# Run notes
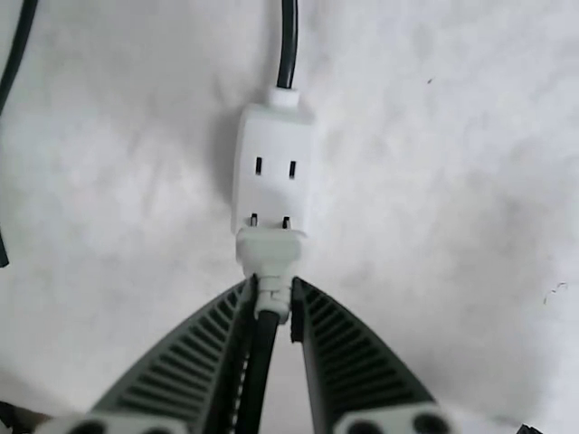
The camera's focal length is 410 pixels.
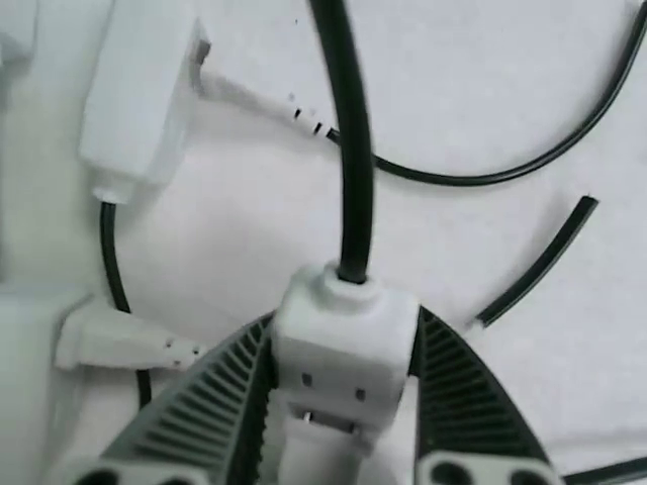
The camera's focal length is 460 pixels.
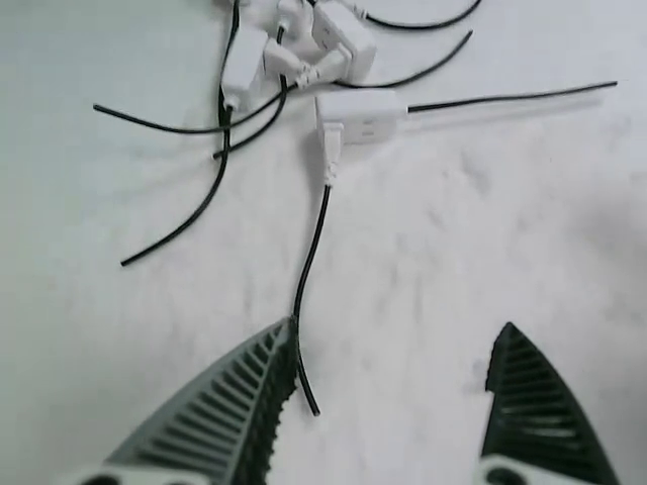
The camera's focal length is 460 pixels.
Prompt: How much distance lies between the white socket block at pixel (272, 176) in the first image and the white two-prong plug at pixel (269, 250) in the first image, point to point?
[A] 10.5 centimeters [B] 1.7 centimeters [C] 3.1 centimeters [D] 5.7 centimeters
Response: C

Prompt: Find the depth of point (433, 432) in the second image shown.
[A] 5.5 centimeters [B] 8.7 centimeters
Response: B

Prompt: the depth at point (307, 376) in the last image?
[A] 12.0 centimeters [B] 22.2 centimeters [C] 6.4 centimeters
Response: B

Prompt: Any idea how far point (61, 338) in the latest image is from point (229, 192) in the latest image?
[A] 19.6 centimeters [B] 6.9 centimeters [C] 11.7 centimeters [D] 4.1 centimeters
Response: C

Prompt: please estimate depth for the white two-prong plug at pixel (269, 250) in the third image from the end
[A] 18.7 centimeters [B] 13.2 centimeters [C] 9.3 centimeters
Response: B

